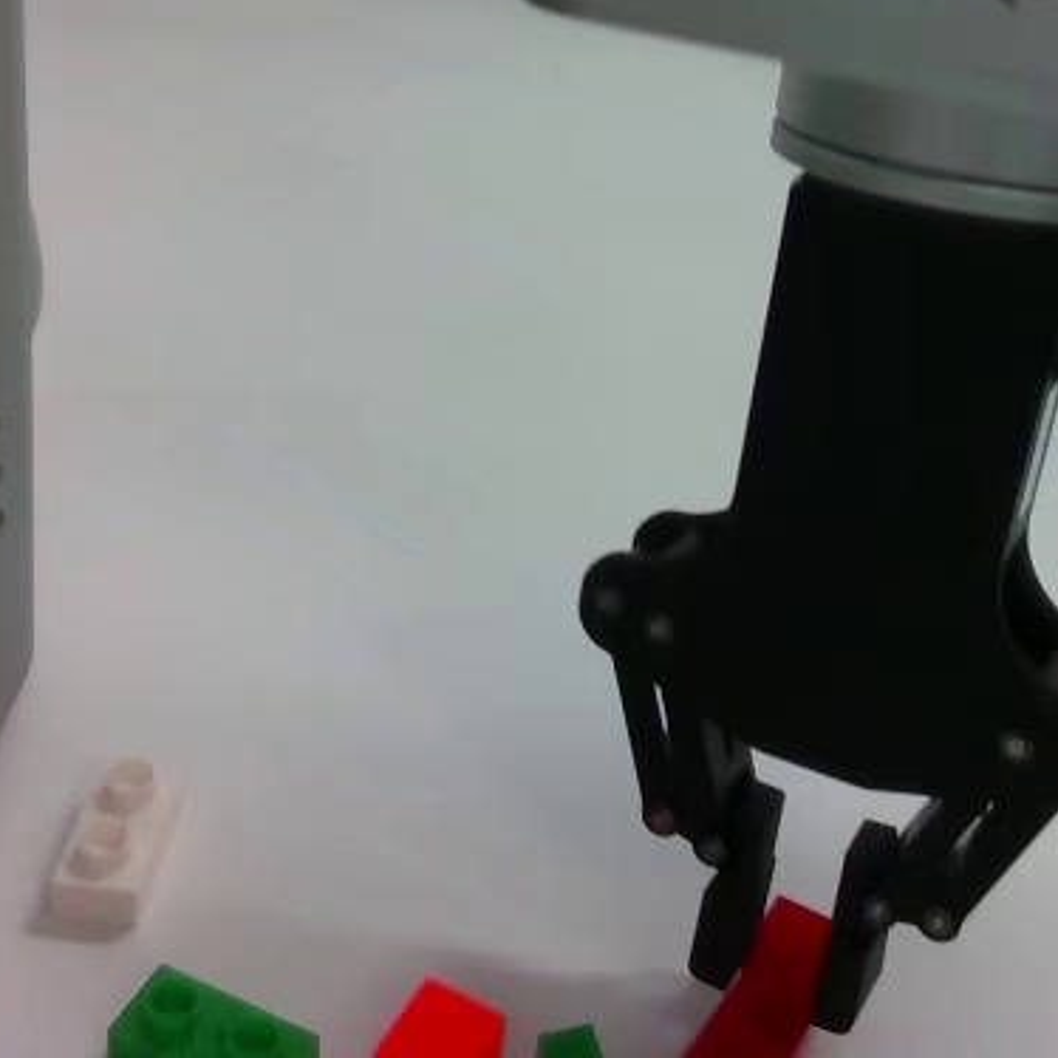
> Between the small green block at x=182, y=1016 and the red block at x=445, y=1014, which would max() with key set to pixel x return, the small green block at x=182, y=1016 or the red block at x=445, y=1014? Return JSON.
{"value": "the red block"}
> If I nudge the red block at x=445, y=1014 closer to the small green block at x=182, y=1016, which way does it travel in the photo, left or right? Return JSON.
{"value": "left"}
